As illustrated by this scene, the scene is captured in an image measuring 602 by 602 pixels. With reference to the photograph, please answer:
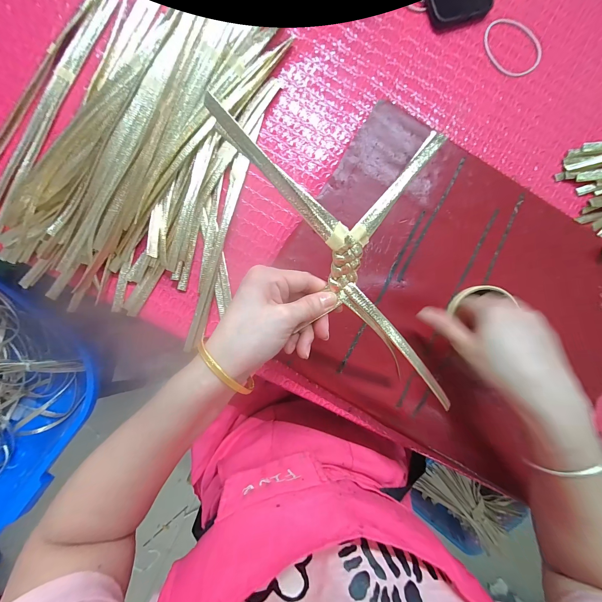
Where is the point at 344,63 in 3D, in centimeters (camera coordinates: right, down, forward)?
(5.1, -27.7, 30.9)

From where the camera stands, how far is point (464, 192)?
294 millimetres

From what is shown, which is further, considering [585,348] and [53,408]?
[53,408]

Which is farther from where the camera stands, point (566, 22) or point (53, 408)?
point (53, 408)

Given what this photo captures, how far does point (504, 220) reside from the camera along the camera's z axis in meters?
0.297

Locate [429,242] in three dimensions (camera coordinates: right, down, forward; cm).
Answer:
(14.2, -6.5, 29.4)

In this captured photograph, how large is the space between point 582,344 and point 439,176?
269 millimetres

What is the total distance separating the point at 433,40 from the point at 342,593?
53.3 cm

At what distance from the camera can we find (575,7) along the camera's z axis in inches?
12.86

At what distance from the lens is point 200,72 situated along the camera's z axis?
10.43 inches

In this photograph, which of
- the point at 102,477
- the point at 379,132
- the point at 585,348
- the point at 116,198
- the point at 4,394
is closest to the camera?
the point at 102,477

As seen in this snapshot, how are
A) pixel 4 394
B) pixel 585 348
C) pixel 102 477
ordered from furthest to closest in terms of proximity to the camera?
pixel 4 394 > pixel 585 348 > pixel 102 477

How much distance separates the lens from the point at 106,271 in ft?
0.939

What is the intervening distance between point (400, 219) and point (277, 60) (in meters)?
0.226

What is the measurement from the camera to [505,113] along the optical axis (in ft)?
1.049

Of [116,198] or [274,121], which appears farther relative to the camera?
[274,121]

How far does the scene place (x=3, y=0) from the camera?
0.939 feet

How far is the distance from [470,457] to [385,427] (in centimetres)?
10.2

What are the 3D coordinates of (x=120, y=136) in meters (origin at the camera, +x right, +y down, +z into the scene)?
(-0.175, -0.160, 0.257)

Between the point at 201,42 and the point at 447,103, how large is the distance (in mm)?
279

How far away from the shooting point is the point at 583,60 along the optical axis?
328 mm

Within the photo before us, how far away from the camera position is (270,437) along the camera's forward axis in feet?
1.190

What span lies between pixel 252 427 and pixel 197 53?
0.452 m
